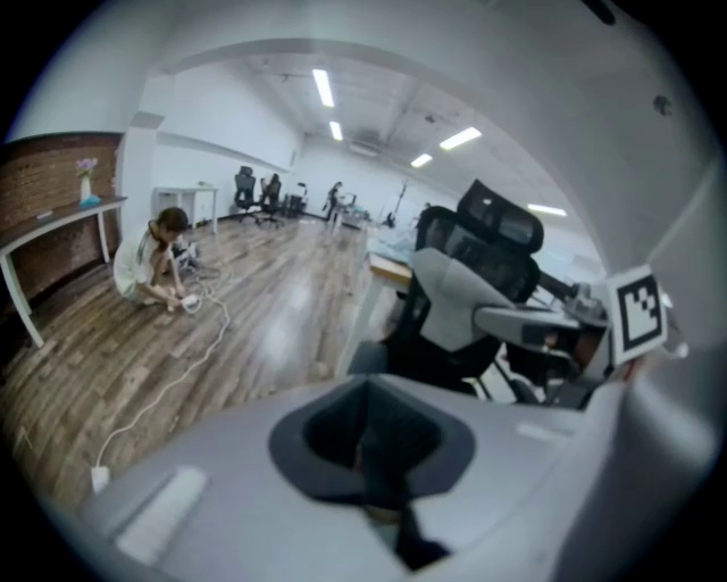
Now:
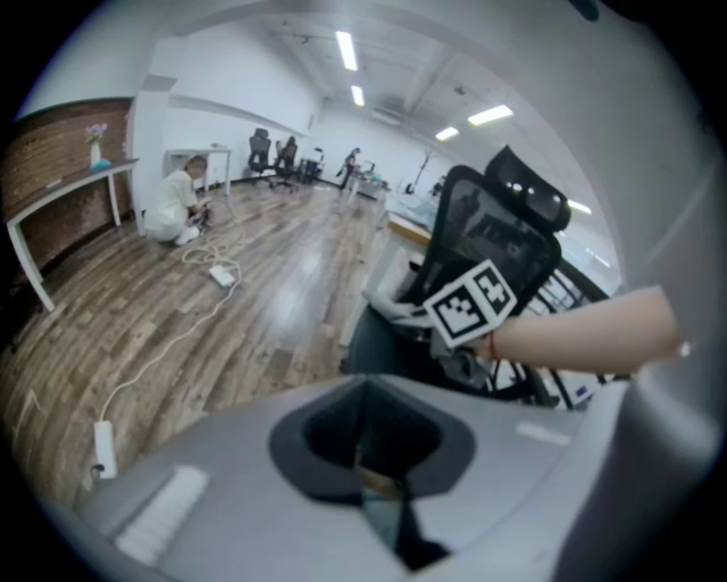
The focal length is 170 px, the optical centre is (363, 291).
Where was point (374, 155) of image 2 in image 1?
[355, 187]
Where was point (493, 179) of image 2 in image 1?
[465, 214]
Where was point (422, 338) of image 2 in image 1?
hidden
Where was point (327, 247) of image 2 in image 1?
[315, 281]
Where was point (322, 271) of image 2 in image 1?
[311, 307]
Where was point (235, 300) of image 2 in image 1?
[226, 344]
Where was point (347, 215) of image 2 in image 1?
[332, 247]
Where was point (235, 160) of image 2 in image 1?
[222, 198]
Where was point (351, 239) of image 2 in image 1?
[338, 271]
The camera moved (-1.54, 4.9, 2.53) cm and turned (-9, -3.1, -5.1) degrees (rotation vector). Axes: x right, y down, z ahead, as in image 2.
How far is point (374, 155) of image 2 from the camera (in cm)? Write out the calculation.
Same point in image 1: (355, 187)
Lens distortion: too large to triangulate
Depth ≈ 450.7 cm
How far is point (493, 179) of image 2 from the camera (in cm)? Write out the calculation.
Same point in image 1: (465, 214)
Lens distortion: too large to triangulate
Depth ≈ 37.5 cm
